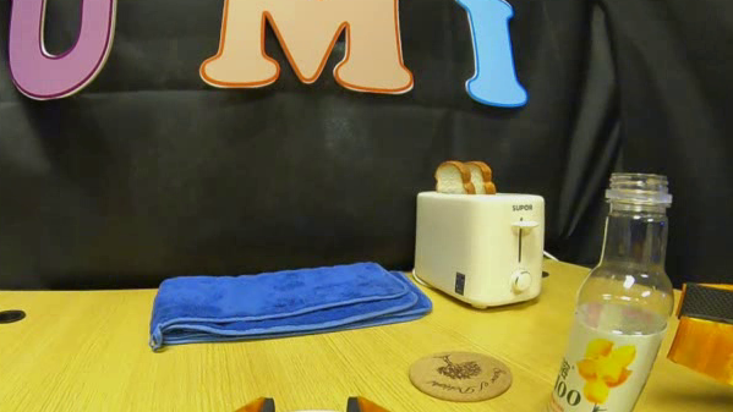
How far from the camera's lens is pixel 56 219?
47.0cm

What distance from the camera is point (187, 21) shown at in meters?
0.51

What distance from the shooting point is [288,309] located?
0.45 m

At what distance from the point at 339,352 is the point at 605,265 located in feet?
0.91

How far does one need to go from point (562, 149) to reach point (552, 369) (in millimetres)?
645

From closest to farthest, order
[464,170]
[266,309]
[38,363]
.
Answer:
1. [38,363]
2. [266,309]
3. [464,170]

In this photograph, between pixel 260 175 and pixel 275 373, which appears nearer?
pixel 275 373

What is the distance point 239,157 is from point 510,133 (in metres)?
0.54

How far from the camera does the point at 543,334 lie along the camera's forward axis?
0.40 meters

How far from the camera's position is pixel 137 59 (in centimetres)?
48.8

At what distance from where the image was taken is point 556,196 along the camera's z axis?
808 millimetres

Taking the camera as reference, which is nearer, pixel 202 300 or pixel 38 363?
pixel 38 363

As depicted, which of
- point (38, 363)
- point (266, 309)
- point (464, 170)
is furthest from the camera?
point (464, 170)

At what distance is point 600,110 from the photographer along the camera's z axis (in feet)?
2.60

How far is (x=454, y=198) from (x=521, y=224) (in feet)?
0.37

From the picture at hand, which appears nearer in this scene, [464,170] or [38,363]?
[38,363]

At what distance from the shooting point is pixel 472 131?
2.404 feet

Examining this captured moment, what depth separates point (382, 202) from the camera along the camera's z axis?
678 mm

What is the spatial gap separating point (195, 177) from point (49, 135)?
257 mm

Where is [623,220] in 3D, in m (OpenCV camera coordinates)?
(0.138, 0.006, 0.177)

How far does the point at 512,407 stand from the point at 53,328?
1.658ft

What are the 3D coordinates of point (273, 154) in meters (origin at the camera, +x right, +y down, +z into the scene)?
(-0.144, -0.093, 0.597)

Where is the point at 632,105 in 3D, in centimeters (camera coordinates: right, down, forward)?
(66.2, -28.8, 77.6)
